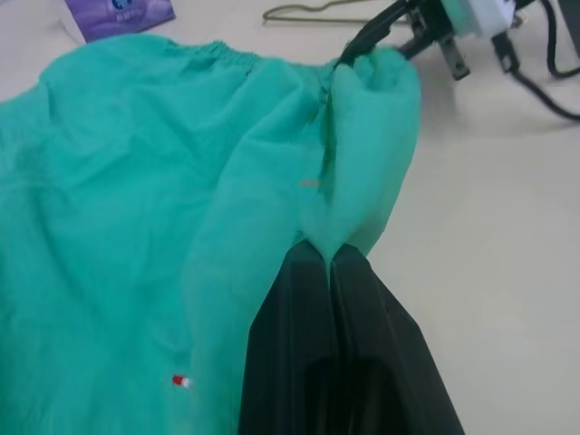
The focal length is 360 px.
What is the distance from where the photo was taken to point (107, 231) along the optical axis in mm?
197

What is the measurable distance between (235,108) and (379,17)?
0.127 m

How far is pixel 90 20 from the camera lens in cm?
39.9

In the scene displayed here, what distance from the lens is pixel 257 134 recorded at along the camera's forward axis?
0.206 metres

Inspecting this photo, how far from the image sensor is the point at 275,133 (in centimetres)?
20.8

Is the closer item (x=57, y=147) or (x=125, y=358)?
(x=125, y=358)

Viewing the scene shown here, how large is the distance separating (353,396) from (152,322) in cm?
14.7

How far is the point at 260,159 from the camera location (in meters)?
0.195

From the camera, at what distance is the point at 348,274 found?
2.88 inches

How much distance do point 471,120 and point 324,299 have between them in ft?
0.871

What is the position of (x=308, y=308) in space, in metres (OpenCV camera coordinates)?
(0.003, 0.016, 0.065)

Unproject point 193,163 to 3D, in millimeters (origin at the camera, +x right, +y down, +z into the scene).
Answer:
(-61, -35, 227)

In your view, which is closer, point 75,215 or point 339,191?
point 339,191

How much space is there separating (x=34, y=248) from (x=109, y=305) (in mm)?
45

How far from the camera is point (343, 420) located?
0.206ft

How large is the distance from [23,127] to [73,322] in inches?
5.14

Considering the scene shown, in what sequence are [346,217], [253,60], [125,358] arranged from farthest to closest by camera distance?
[253,60], [125,358], [346,217]

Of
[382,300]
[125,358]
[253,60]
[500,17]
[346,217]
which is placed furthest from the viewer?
[253,60]

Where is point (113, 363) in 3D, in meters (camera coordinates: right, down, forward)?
(-0.083, 0.069, 0.167)

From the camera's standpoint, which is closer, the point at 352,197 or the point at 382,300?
the point at 382,300

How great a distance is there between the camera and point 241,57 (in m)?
0.261

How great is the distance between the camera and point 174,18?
0.456 metres

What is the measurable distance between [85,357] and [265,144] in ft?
0.455
